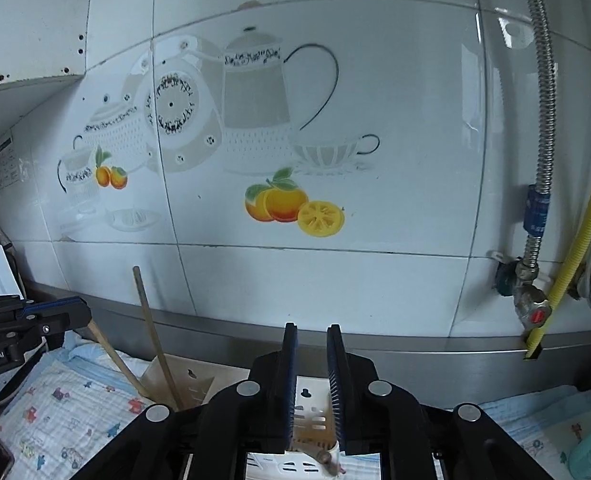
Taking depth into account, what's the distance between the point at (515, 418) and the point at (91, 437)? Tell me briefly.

Approximately 618 millimetres.

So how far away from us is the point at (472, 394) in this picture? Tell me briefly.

Around 301 millimetres.

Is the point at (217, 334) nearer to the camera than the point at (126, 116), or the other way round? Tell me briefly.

The point at (126, 116) is in front.

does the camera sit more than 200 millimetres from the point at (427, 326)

Yes.

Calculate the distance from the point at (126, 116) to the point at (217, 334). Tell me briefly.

approx 295 millimetres

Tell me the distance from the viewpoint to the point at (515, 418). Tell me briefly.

It's roughly 264 millimetres from the lens.

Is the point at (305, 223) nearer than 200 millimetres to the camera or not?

No.

